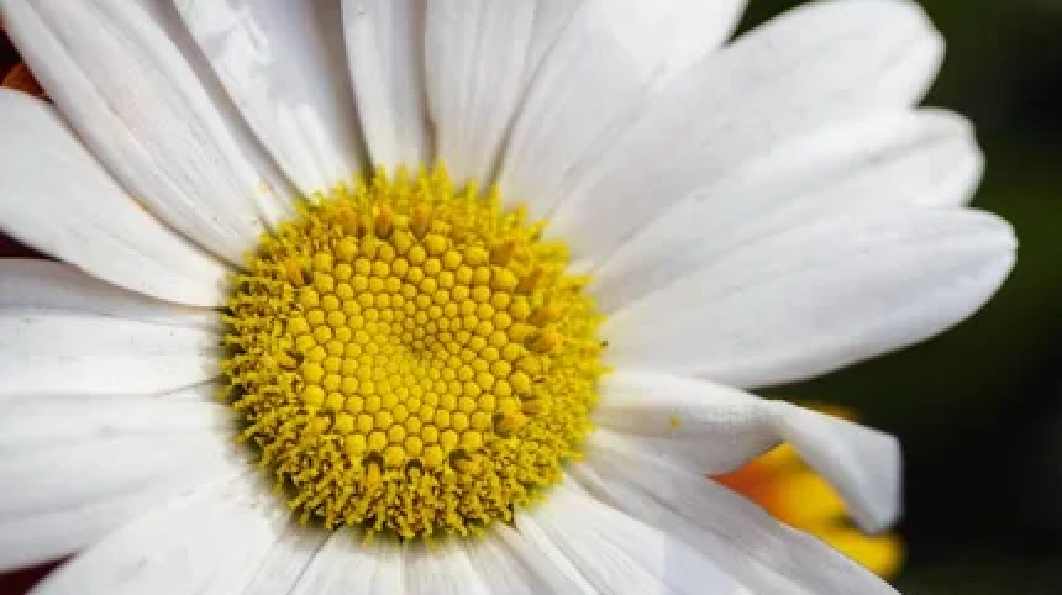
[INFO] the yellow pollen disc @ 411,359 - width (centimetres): 2.0
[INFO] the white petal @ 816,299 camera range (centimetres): 14.7
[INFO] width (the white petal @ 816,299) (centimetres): 0.7
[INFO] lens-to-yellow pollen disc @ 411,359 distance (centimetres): 15.1
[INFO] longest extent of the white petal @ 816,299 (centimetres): 2.1
